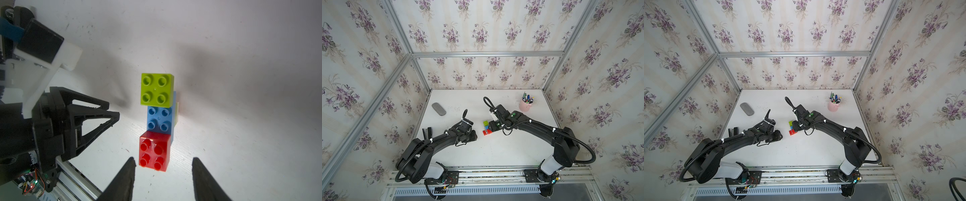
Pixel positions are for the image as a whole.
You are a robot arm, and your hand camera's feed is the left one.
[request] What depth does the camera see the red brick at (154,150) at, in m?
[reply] 0.110 m
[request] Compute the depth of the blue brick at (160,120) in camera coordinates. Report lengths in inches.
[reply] 4.9 in
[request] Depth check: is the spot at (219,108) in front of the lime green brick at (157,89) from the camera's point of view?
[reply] No
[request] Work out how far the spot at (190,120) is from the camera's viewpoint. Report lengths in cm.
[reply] 19.8 cm
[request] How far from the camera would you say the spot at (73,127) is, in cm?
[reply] 13.8 cm
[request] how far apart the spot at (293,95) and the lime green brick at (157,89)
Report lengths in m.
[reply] 0.200 m
